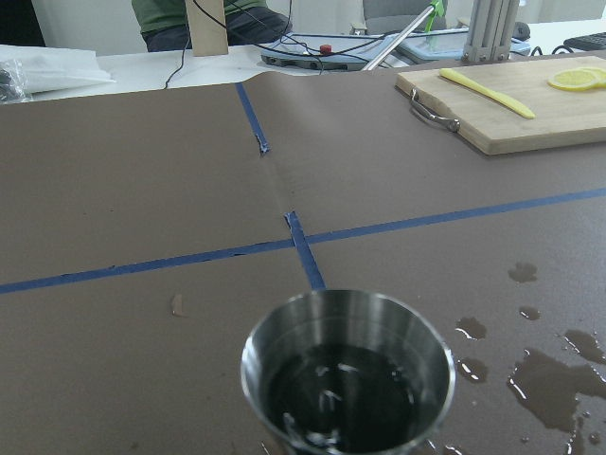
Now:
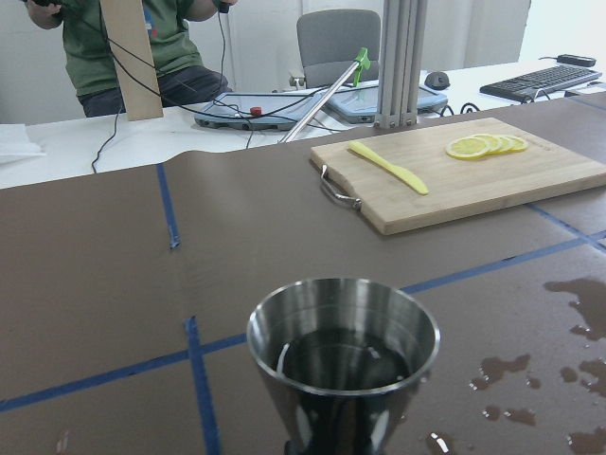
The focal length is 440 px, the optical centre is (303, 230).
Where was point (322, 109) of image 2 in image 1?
[392, 53]
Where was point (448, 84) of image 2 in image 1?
[528, 36]
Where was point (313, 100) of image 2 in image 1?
[384, 43]
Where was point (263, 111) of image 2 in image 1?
[333, 49]
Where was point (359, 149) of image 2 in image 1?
[451, 75]
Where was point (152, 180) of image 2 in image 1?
[233, 95]
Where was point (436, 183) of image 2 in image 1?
[541, 109]
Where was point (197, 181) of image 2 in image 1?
[280, 99]
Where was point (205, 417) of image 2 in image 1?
hidden
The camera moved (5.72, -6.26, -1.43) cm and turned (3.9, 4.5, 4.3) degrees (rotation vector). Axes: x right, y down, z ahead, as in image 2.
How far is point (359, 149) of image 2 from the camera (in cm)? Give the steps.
In image 1: (451, 75)
Lens distortion: small
Without the rotation = (451, 75) rotated by (-3.9, -4.5, -4.3) degrees = (400, 102)
Parallax in y = 102 - 149 = -47 px
Pixels from centre = 102 - 230 = -128 px
Depth = (focal length * move down - pixels from centre * move ahead) / parallax = (440 * (-6.26) - (-128) * (-1.43)) / (-47) = (-2754.4 - 183.04) / (-47) = -2937.44 / (-47) = 62.5 cm
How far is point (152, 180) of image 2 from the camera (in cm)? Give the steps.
In image 1: (233, 95)
Lens distortion: small
Without the rotation = (233, 95) rotated by (-3.9, -4.5, -4.3) degrees = (190, 132)
Parallax in y = 132 - 180 = -48 px
Pixels from centre = 132 - 230 = -98 px
Depth = (focal length * move down - pixels from centre * move ahead) / parallax = (440 * (-6.26) - (-98) * (-1.43)) / (-48) = (-2754.4 - 140.14) / (-48) = -2894.54 / (-48) = 60.3 cm
